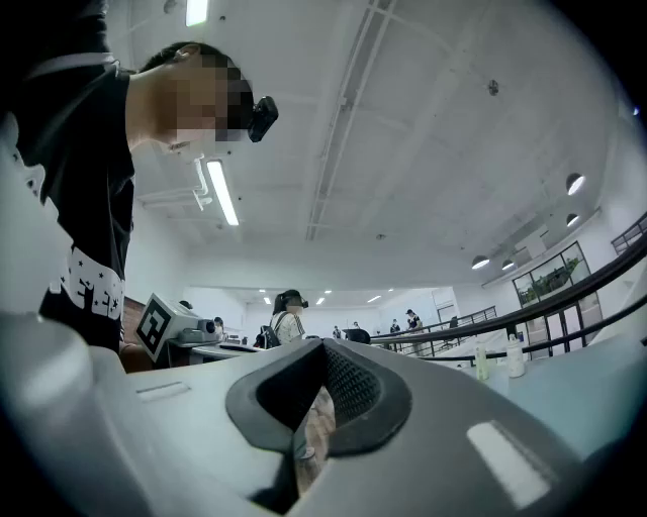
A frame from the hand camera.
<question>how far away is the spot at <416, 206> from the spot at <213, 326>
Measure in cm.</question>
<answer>They're about 396 cm apart.</answer>
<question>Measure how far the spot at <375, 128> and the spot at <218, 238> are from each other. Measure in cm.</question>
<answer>Around 390 cm, point to point.</answer>
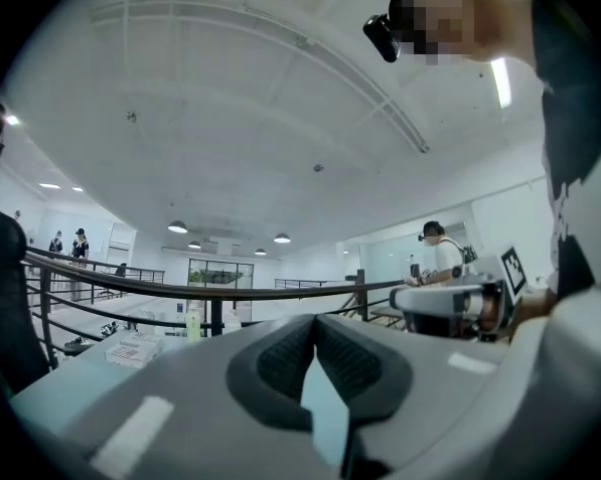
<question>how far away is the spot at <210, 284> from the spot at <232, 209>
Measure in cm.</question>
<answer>They're about 330 cm apart.</answer>
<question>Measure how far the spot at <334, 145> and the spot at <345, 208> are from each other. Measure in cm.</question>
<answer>Around 192 cm, point to point.</answer>
